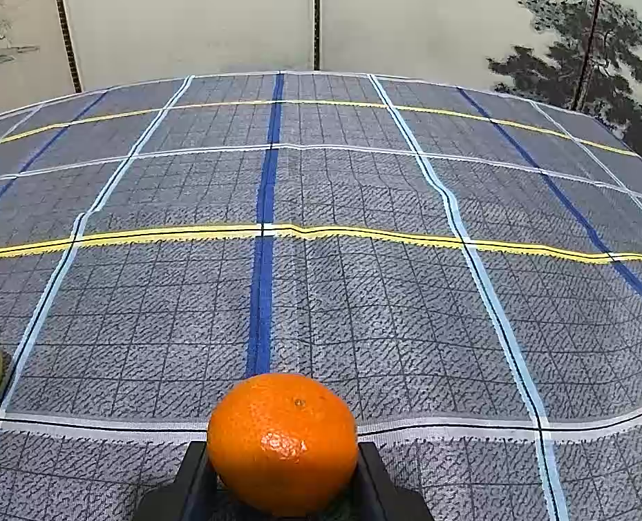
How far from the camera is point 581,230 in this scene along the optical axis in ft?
0.785

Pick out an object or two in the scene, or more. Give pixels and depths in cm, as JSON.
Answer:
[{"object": "worktop", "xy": [421, 304], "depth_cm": 17.4}, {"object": "mandarin", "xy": [281, 442], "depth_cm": 9.2}]

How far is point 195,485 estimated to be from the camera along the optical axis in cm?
8.4

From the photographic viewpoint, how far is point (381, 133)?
32.0 cm

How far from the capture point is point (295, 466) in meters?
0.091

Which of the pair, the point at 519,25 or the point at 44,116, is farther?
the point at 519,25

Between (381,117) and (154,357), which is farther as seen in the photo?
(381,117)

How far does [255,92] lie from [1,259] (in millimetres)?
290

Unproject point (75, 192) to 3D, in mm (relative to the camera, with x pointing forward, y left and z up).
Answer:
(247, 159, 52)

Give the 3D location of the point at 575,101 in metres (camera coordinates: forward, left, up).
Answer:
(0.657, -0.476, 0.322)

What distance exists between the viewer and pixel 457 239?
214mm

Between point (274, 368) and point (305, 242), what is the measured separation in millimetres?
75

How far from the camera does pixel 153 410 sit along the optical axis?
0.129m

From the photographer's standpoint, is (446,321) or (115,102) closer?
(446,321)

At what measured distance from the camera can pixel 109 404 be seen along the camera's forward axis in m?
0.129

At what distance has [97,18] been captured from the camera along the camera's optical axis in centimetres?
66.1

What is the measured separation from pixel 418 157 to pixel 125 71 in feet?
2.366

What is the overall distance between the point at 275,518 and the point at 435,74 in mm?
787
